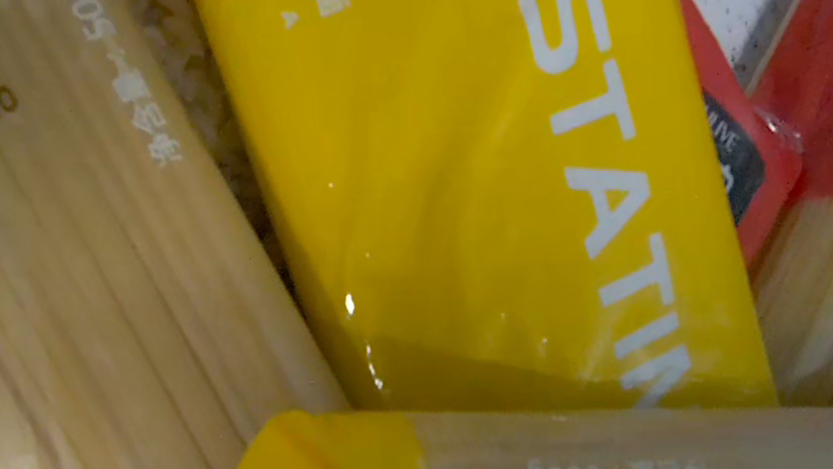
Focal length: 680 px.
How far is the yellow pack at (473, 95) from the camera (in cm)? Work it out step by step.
True size ≈ 8.3 cm
Edge pixels: (249, 145), (687, 49)
Size in the image = √((687 - 249)² + (145 - 49)²) = 448 px
Distance from the camera = focal length · true size / size in the image = 680 · 8.3 / 448 = 12.6 cm
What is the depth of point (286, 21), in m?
0.117
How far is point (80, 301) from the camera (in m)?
0.103
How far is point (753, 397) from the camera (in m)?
0.136
